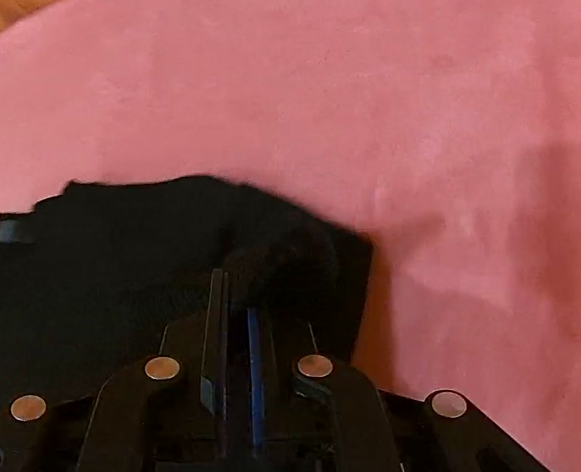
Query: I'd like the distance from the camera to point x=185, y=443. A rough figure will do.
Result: 7 centimetres
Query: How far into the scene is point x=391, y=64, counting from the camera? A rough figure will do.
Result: 18 centimetres
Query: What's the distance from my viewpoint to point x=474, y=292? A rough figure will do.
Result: 13 centimetres
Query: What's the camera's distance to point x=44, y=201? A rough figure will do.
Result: 23 centimetres
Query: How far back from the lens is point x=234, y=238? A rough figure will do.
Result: 17 centimetres
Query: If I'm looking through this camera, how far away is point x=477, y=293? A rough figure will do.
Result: 13 centimetres
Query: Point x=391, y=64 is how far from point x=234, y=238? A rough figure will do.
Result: 10 centimetres
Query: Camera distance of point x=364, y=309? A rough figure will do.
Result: 14 centimetres
